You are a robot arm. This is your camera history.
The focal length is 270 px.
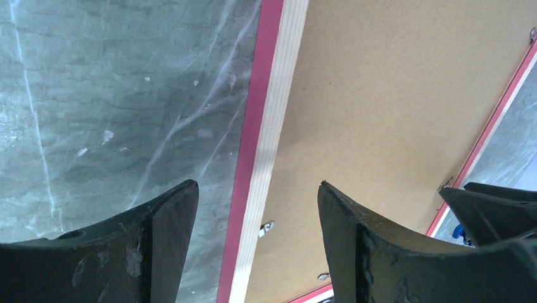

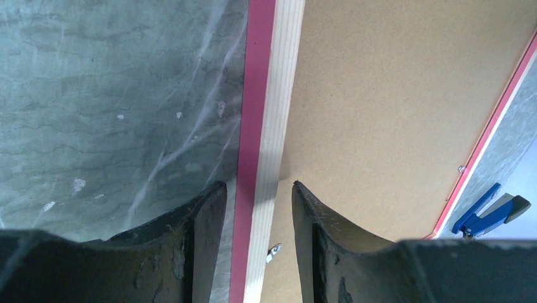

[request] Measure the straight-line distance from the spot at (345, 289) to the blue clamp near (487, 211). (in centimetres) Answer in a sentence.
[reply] A straight line from the spot at (345, 289) to the blue clamp near (487, 211) would be 62.6 centimetres long.
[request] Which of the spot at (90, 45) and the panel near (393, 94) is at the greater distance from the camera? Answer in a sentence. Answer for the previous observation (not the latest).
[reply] Given the spot at (90, 45) and the panel near (393, 94), the farther one from the lens is the panel near (393, 94).
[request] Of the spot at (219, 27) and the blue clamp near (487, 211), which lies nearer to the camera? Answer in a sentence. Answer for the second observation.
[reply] From the camera's viewpoint, the closer of the spot at (219, 27) and the blue clamp near (487, 211) is the spot at (219, 27).
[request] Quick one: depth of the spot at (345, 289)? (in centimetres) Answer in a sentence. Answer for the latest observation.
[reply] The estimated depth of the spot at (345, 289) from the camera is 5.3 centimetres.
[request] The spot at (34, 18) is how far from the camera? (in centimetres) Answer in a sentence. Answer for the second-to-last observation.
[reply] The spot at (34, 18) appears at a camera distance of 9.8 centimetres.
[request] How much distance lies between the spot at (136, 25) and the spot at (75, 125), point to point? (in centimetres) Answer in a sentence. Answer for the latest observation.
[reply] The distance from the spot at (136, 25) to the spot at (75, 125) is 4.3 centimetres.
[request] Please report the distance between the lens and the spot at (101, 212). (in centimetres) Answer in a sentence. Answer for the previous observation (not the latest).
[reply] The spot at (101, 212) appears at a camera distance of 14.5 centimetres.
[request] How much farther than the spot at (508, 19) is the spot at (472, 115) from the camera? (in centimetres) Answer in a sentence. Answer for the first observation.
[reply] The range offset of the spot at (472, 115) beyond the spot at (508, 19) is 4.9 centimetres.
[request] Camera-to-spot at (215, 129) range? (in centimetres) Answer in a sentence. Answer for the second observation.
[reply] Looking through the camera, the spot at (215, 129) is about 13.4 centimetres away.
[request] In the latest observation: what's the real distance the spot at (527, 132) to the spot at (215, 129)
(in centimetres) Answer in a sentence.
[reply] The real-world distance between the spot at (527, 132) and the spot at (215, 129) is approximately 63.1 centimetres.
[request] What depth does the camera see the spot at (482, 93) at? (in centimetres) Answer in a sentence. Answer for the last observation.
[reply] Seen from the camera, the spot at (482, 93) lies at a depth of 26.8 centimetres.
